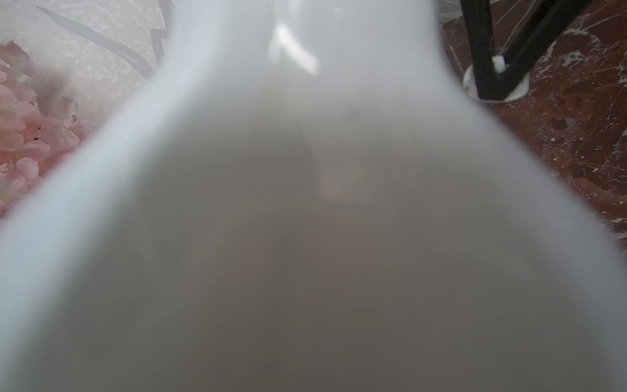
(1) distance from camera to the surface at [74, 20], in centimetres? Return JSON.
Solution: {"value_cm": 42.7}
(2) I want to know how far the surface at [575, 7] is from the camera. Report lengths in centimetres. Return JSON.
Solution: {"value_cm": 12.8}
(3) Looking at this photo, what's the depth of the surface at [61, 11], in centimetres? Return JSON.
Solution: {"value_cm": 41.8}
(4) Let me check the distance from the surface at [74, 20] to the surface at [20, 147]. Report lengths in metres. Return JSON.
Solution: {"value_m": 0.282}
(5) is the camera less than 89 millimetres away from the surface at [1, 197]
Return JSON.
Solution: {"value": false}
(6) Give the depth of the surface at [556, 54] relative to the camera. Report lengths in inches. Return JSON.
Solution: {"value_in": 16.1}
